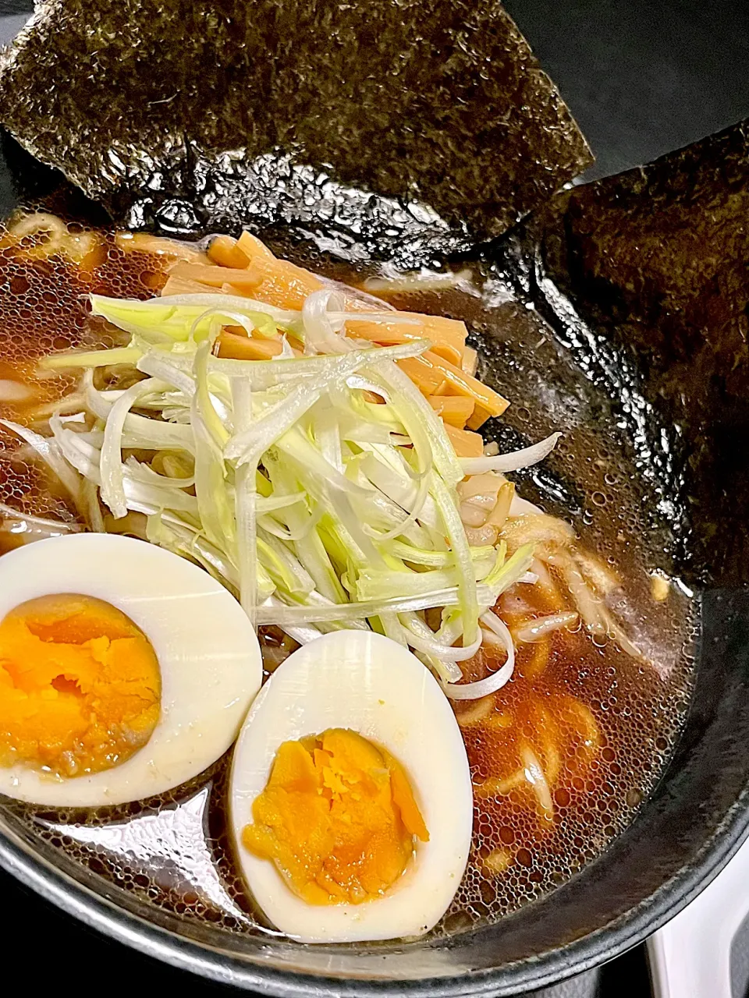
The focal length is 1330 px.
Does the boiled egg half at <350, 792> measure wider than 0.73 inches across? Return a boolean.
=> true
Longest side of the shredded white leek — how long (inches)?
=> Best guess, 4.0 inches.
I'd like to know the width of the egg yolk at <335, 819>. In inches, please.
=> Around 1.1 inches, I'd say.
